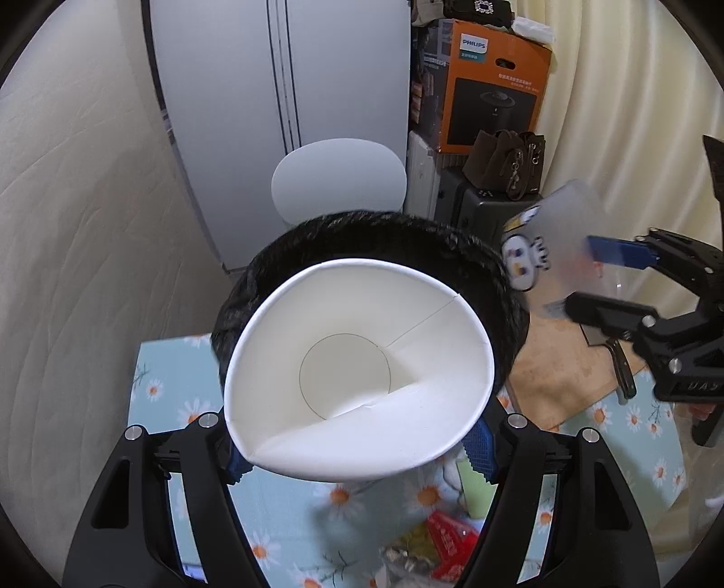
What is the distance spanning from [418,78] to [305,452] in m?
1.24

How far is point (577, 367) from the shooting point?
33.1cm

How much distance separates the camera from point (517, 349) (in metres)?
0.19

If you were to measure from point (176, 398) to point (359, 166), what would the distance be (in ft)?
2.44

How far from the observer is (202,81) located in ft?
2.27

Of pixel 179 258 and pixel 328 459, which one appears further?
pixel 179 258

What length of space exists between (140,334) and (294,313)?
1.837 feet

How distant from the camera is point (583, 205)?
0.10m

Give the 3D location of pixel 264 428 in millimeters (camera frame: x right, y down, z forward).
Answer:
(-30, 41, 75)

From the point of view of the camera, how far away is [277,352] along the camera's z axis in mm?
85

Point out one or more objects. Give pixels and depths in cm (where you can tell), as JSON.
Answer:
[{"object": "brown handbag", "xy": [507, 163], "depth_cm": 74.3}, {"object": "white round chair", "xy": [340, 181], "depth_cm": 79.1}, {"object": "daisy-print cloth", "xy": [168, 394], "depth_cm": 33.6}, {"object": "clear cup", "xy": [557, 235]}, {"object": "squashed white paper cup", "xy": [358, 376], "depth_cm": 10.5}, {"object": "grey cabinet", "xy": [281, 91], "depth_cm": 82.3}]

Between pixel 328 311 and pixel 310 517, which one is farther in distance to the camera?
pixel 310 517

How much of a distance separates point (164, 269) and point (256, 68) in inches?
31.39

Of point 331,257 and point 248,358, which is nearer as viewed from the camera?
point 248,358

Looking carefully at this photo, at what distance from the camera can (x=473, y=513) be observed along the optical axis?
213 mm

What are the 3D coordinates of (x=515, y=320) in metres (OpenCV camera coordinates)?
(0.124, 0.021, 0.200)

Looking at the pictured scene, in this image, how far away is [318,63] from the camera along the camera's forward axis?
764mm

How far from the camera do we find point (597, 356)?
0.34m
